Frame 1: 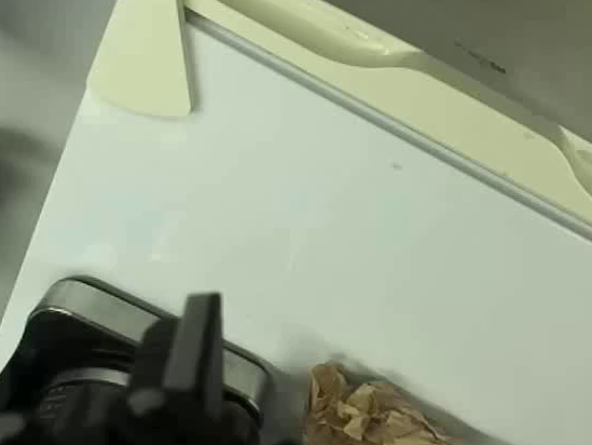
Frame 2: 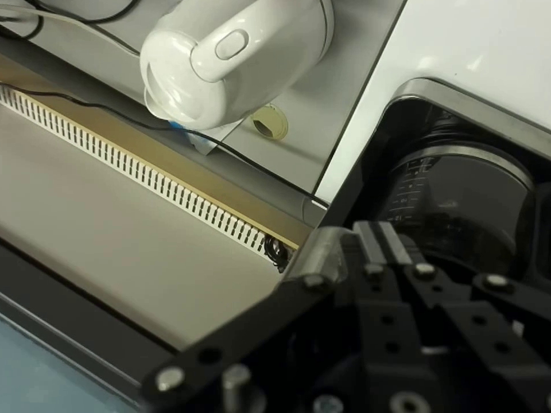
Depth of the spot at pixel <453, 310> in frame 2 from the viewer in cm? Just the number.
10.0
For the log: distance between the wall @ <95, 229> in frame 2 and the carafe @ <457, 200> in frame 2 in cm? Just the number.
56.4
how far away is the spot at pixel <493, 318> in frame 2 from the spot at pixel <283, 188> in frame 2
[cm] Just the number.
67.0
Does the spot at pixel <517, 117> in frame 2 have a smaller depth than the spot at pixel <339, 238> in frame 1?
yes
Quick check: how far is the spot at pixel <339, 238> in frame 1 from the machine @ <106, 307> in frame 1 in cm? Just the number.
19.3
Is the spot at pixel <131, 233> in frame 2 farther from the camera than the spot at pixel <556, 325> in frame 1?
yes
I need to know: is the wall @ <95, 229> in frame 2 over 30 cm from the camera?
yes
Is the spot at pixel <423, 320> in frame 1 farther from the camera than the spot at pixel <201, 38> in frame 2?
yes
